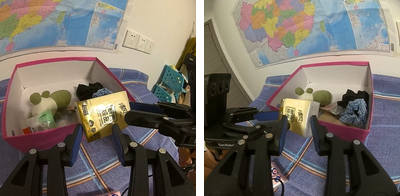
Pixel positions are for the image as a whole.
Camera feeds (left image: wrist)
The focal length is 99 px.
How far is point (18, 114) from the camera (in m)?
0.21
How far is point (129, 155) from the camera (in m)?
0.07
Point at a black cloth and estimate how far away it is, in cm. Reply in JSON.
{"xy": [88, 88], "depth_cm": 31.3}
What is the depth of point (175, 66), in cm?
81.8
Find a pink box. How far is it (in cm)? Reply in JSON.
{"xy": [45, 136], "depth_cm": 13.6}
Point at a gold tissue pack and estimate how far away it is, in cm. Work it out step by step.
Pixel: (104, 114)
Edges: (100, 96), (109, 134)
Span in the image = √((109 − 100)² + (134 − 96)²) = 39 px
Real span ≈ 5.2 cm
Depth = focal length × real span ÷ span in the image = 99 × 5.2 ÷ 39 = 13.2 cm
